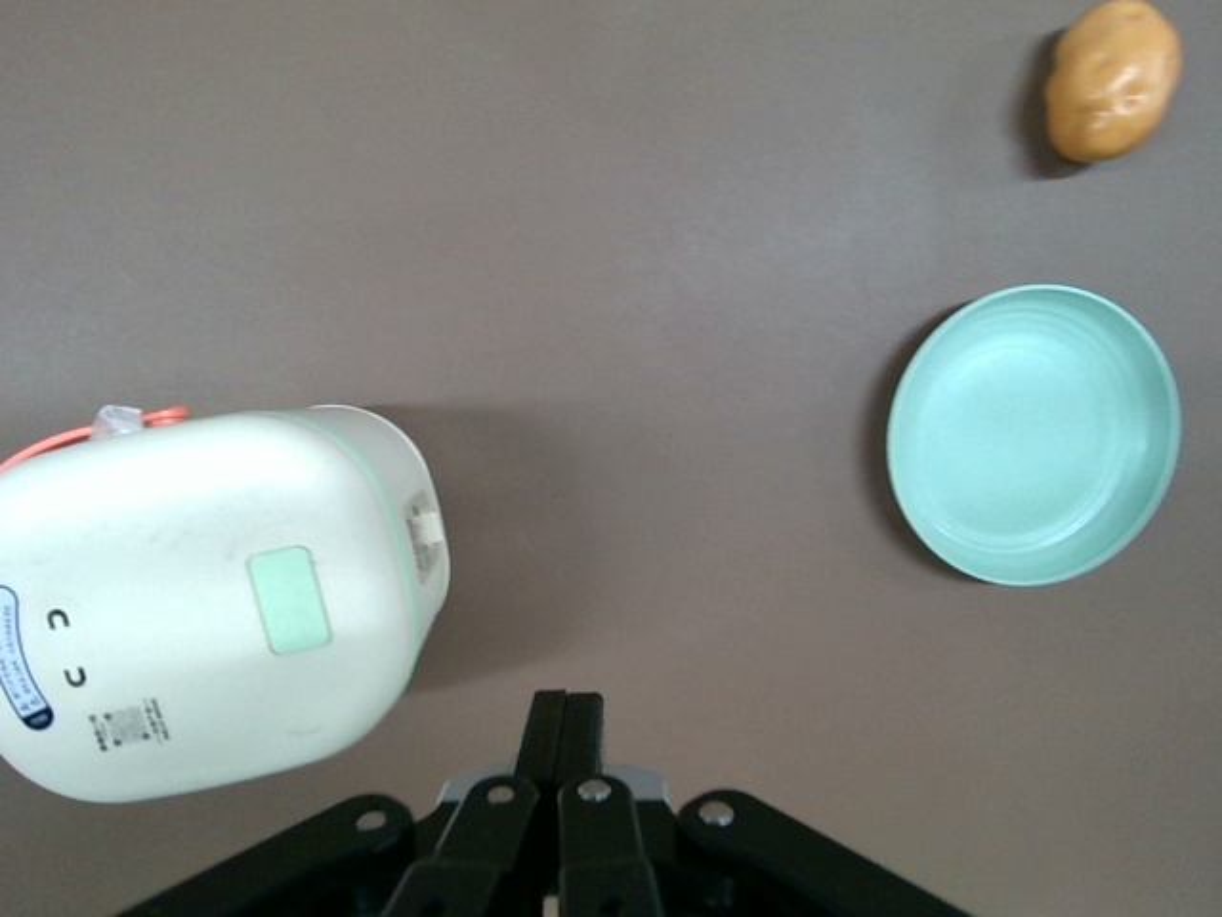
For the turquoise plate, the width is twenty centimetres.
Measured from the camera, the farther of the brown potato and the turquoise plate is the turquoise plate.
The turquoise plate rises two centimetres from the tabletop.
